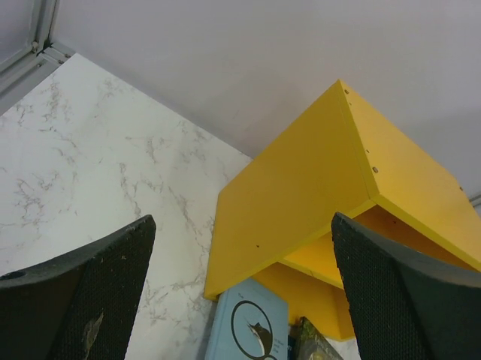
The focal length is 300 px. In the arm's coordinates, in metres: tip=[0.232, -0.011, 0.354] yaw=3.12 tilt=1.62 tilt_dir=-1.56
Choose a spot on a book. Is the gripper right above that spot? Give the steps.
Book: at (249, 326)
Where the gripper would land: (77, 354)
Offset right in the picture ≈ 0.232 m
Offset up in the picture ≈ 0.063 m
Picture right, in the arm's axes = (cos(yaw), sin(yaw)) = (cos(3.12), sin(3.12)) = (-1.000, 0.022)
Picture up, in the arm's axes = (-sin(yaw), cos(yaw)) = (-0.022, -1.000)
Move = offset right · picture right + offset up · picture up = 0.232 · (-1.000, 0.022) + 0.063 · (-0.022, -1.000) = (-0.233, -0.058) m
Goal = tip + move = (0.232, -0.011) + (-0.233, -0.058) = (-0.001, -0.069) m
Length of the move = √((-0.233)² + (-0.058)²) = 0.240 m
Lined up (within 0.02 m)? 0.240 ≥ 0.02, so no
